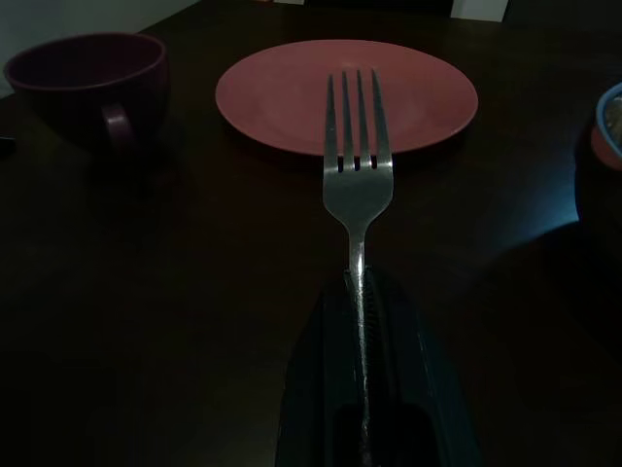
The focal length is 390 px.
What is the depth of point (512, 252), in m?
0.214
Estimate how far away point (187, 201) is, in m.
0.248
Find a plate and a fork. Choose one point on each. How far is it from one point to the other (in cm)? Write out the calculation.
Plate: at (270, 94), depth ≈ 34.7 cm
Fork: at (357, 194), depth ≈ 12.0 cm
Gap in the image plane ≈ 11.9 cm
Depth gap = 34.7 − 12.0 = 22.7 cm
Distance = √(gap in the image plane² + depth gap²) = √(11.9² + 22.7²) = 25.6 cm
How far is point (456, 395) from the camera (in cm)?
6.7
